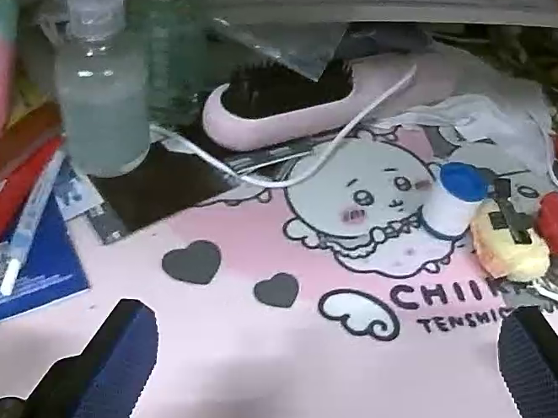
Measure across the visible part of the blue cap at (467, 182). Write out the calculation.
Actual size ~ 2.9 cm
Endpoints: (440, 169), (487, 193)
Size in the image = sqrt((487 - 440)**2 + (193 - 169)**2) = 53 px
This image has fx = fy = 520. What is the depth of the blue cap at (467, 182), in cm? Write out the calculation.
Depth = focal length * actual size / size in the image = 520 * 2.9 / 53 = 28.5 cm
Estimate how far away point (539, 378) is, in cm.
8.9
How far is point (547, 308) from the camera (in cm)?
26.2
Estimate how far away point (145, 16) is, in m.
0.262
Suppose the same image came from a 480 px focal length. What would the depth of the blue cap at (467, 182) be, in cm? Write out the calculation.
Depth = focal length * actual size / size in the image = 480 * 2.9 / 53 = 26.3 cm
